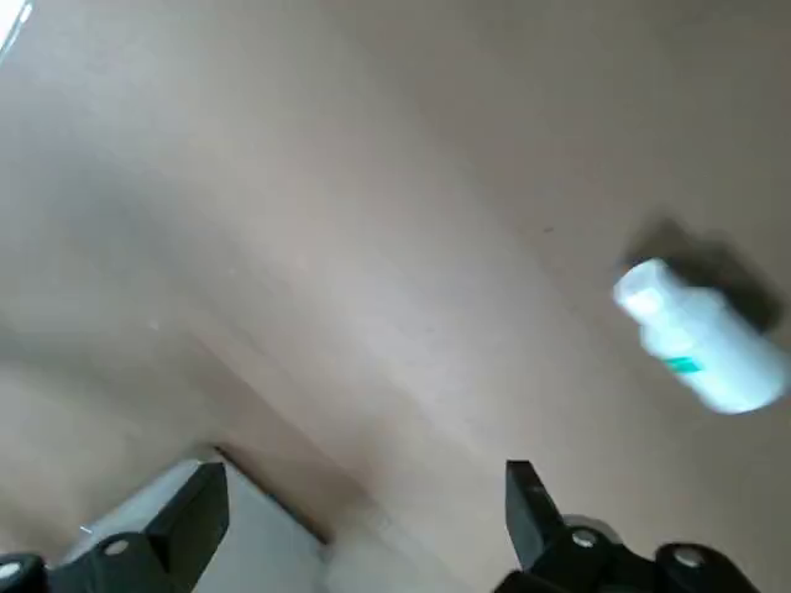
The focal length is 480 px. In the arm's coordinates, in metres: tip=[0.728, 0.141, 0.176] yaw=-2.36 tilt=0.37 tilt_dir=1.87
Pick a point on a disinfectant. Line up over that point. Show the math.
Disinfectant: pixel (697, 340)
Where the gripper would land: (430, 271)
Error right in the image ≈ 0.150 m
Error up in the image ≈ -0.016 m
Image right, in the arm's axes = (cos(yaw), sin(yaw)) = (cos(-2.36), sin(-2.36)) = (-0.710, -0.704)
Image up, in the arm's axes = (-sin(yaw), cos(yaw)) = (0.704, -0.710)
Move = error right × image right + error up × image up = 0.150 × (-0.710, -0.704) + (-0.016) × (0.704, -0.710) = (-0.118, -0.094) m
Target = tip + move = (0.728, 0.141) + (-0.118, -0.094) = (0.610, 0.047) m
Length of the move = √((-0.118)² + (-0.094)²) = 0.151 m
Lined up already (within 0.02 m)? 0.151 ≥ 0.02, so no
